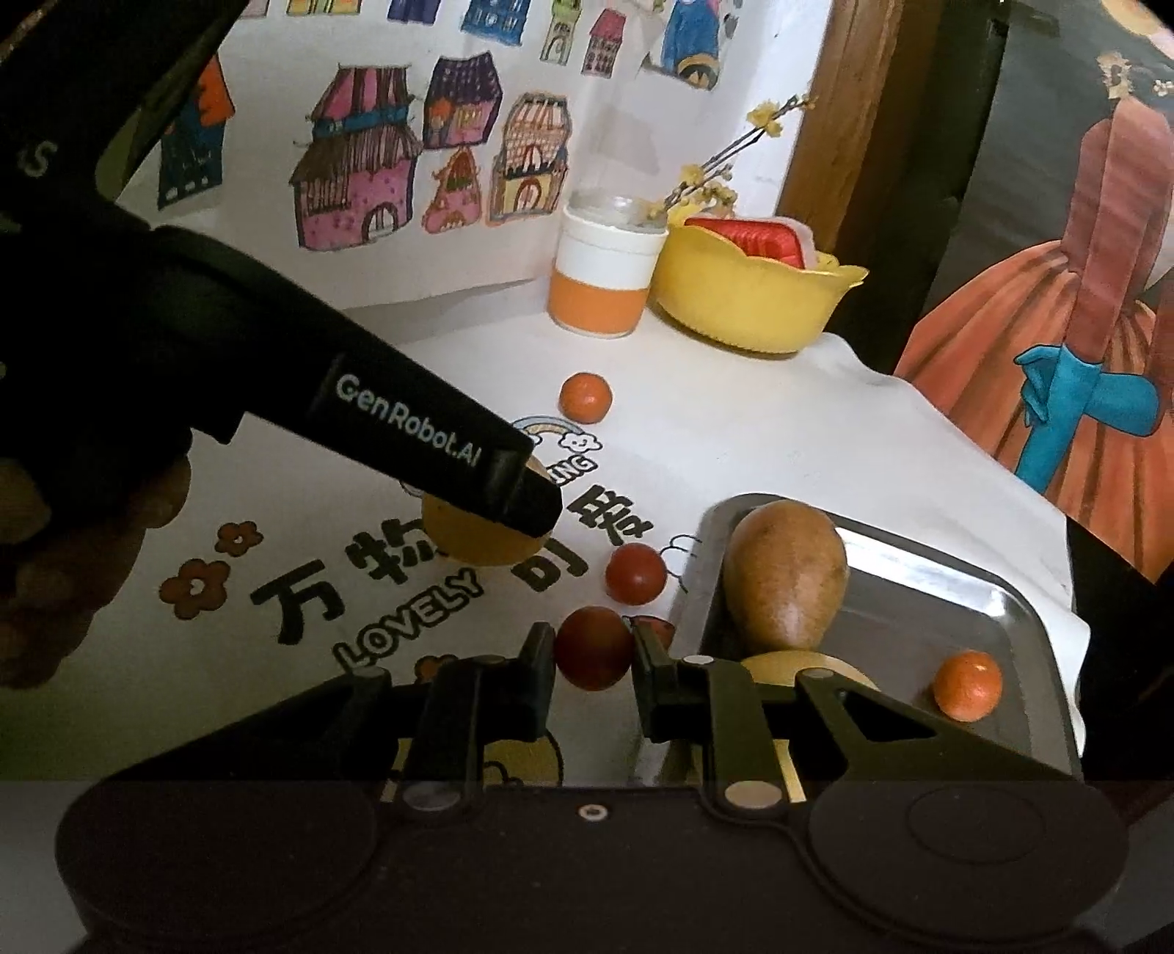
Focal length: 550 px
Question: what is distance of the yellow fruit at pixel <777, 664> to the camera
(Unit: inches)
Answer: It's 5.6 inches away.

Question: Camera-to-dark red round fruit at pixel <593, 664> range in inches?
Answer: Approximately 5.0 inches.

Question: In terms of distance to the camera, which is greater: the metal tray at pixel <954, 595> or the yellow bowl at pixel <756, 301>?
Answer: The yellow bowl, it's more distant.

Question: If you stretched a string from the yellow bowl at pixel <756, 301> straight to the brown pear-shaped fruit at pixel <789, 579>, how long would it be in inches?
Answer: Around 11.7 inches, point to point.

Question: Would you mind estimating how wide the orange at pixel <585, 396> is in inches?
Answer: Something like 1.2 inches.

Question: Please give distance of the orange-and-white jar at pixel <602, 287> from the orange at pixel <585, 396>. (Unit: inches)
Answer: 5.3 inches or so.

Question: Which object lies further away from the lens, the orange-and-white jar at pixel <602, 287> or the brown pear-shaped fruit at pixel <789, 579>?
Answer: I think the orange-and-white jar.

